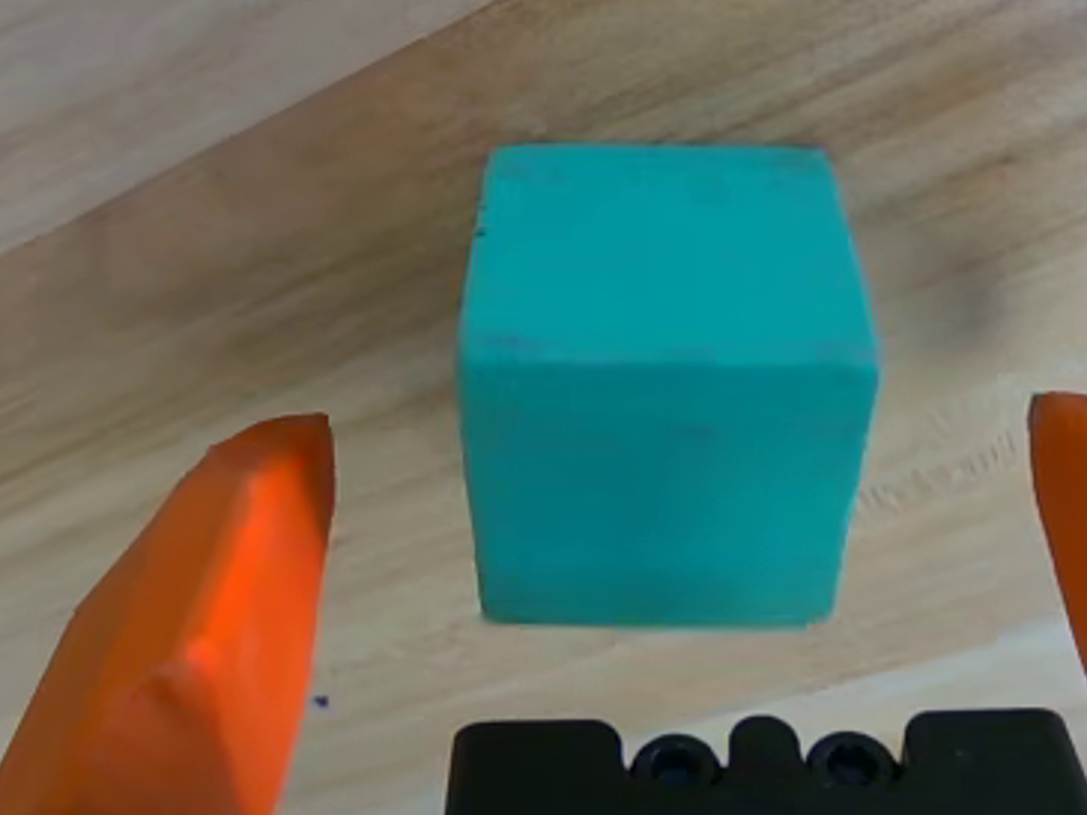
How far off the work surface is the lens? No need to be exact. 12 cm
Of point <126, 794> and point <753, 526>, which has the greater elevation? point <126, 794>
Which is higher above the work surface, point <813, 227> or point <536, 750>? point <536, 750>
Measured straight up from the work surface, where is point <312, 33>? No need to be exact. 0 cm
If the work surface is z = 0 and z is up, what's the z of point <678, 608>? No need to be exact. 4 cm
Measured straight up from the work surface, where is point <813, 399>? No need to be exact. 4 cm
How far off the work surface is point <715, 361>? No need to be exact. 4 cm
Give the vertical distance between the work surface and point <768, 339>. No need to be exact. 4 cm
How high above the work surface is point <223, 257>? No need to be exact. 0 cm
